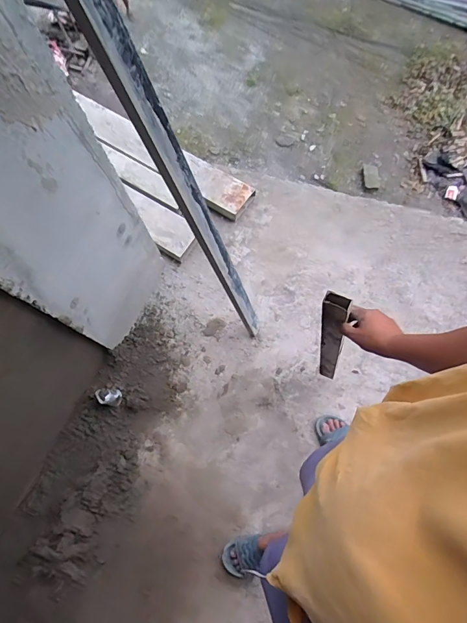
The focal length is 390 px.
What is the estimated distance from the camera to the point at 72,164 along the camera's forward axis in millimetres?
843

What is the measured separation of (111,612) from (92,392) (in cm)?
66.6

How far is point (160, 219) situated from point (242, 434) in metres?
0.880

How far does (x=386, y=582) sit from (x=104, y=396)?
3.842ft

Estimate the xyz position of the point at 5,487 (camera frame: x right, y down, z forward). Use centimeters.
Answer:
(-71.3, 54.9, 122.3)

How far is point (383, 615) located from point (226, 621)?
117.0 cm

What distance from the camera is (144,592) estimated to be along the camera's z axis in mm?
1212

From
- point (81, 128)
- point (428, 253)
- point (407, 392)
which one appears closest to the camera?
point (407, 392)

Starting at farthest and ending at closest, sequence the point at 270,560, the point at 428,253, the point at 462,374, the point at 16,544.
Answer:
the point at 428,253 → the point at 16,544 → the point at 270,560 → the point at 462,374

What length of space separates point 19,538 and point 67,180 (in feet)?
3.557

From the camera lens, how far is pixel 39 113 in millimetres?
720

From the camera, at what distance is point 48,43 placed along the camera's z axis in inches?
26.49

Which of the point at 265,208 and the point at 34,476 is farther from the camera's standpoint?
the point at 265,208

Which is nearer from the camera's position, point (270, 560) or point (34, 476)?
point (270, 560)

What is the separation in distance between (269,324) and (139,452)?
63.8 centimetres

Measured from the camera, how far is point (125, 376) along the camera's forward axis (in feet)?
4.565

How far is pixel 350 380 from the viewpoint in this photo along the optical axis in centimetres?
137.0

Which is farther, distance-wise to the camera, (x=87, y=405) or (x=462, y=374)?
(x=87, y=405)

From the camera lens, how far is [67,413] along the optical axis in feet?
4.475

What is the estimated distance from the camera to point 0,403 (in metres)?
1.226

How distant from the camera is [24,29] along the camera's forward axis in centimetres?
62.7

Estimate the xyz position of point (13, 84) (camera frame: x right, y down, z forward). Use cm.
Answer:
(-36.2, -37.4, 64.3)

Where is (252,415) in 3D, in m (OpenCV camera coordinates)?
(0.066, 0.358, 1.353)
